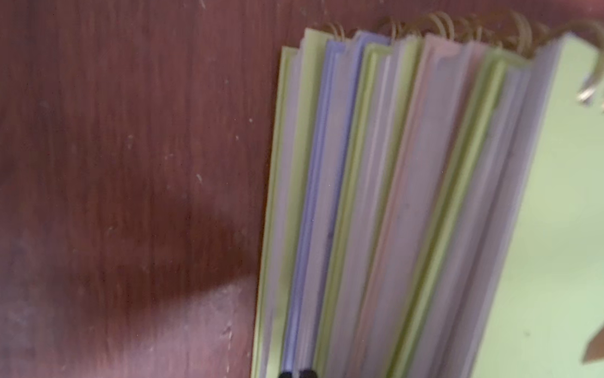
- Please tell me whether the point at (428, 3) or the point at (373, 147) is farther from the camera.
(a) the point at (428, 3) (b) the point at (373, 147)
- (a)
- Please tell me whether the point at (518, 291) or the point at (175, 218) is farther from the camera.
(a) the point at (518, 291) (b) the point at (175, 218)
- (b)
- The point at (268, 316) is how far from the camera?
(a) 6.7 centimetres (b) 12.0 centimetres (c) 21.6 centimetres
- (b)
